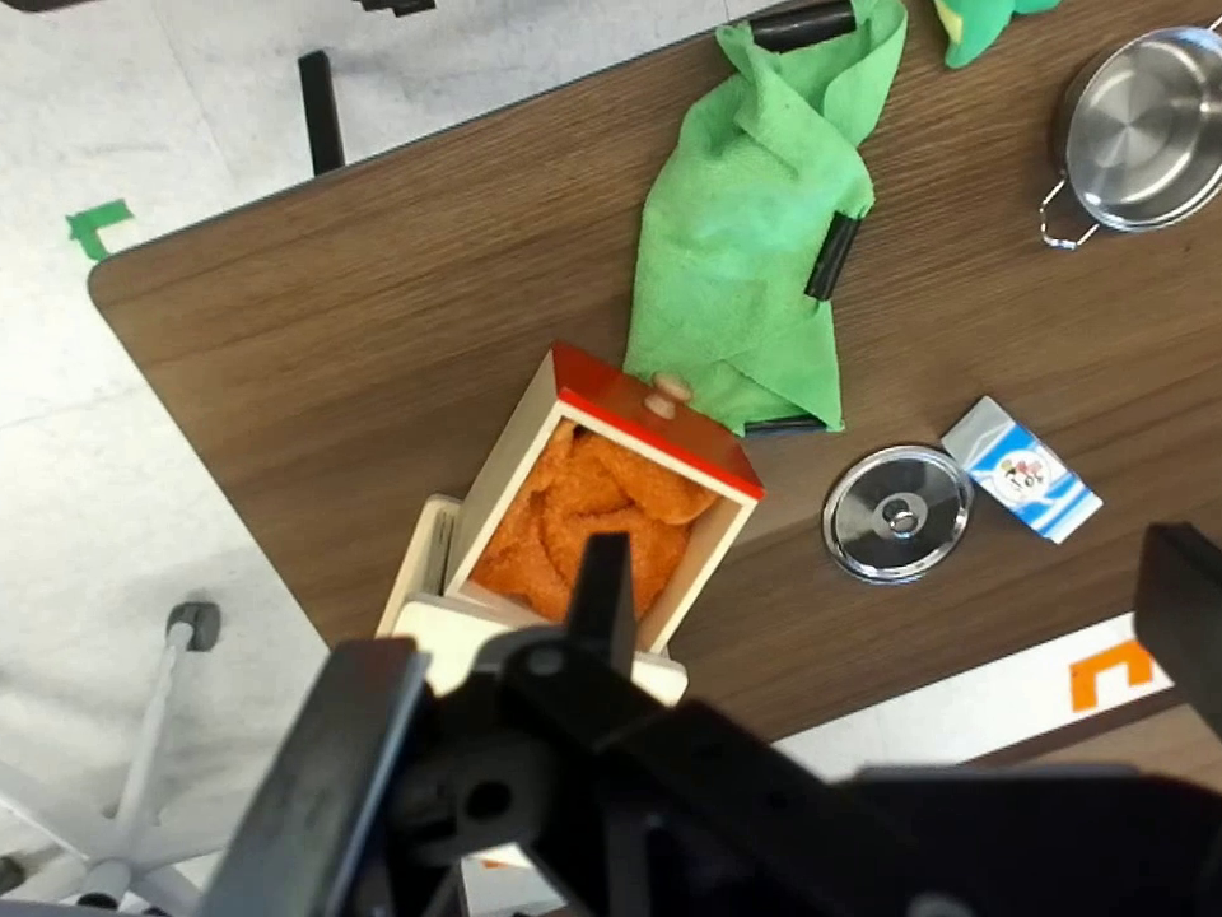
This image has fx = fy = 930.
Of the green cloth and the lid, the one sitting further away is the lid.
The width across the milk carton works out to 4.5 cm.
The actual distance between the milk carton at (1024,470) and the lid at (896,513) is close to 8.4 cm.
